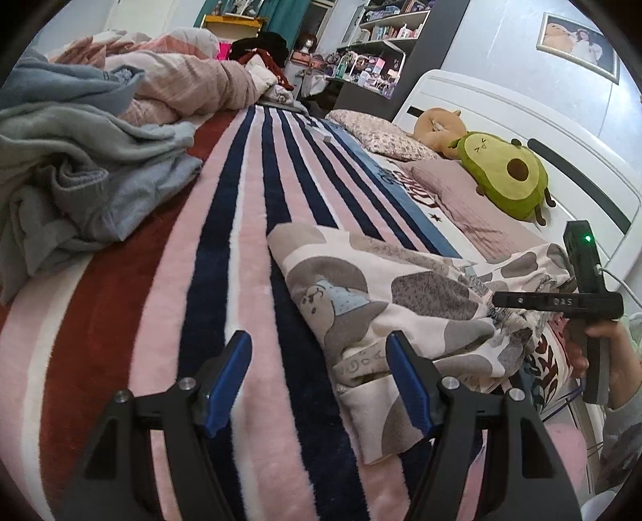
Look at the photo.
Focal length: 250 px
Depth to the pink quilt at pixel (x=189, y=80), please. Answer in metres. ~0.412 metres.
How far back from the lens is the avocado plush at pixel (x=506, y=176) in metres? ~0.573 metres.
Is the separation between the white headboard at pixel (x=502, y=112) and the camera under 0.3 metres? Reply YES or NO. NO.
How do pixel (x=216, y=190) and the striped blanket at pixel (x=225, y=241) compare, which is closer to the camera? The striped blanket at pixel (x=225, y=241).
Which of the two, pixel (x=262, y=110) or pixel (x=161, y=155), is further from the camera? Pixel (x=262, y=110).
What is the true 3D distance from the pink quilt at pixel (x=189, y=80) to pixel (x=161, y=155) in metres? ~0.406 metres.
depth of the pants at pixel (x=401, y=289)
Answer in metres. ~0.209 metres.
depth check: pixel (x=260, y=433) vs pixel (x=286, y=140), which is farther Pixel (x=286, y=140).
